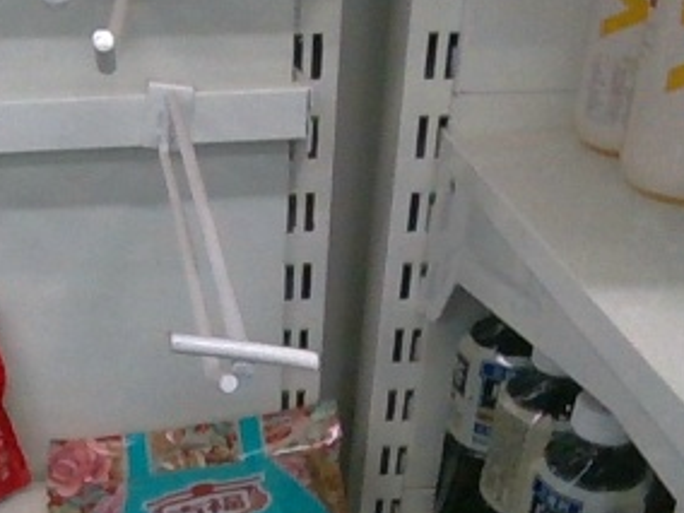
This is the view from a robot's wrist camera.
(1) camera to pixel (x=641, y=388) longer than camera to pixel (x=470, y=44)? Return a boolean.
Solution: False
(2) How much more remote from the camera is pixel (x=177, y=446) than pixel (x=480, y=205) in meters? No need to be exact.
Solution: 0.10
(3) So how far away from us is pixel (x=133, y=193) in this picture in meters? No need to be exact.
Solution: 0.58
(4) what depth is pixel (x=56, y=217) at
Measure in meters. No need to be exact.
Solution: 0.57
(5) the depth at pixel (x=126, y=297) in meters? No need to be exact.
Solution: 0.61
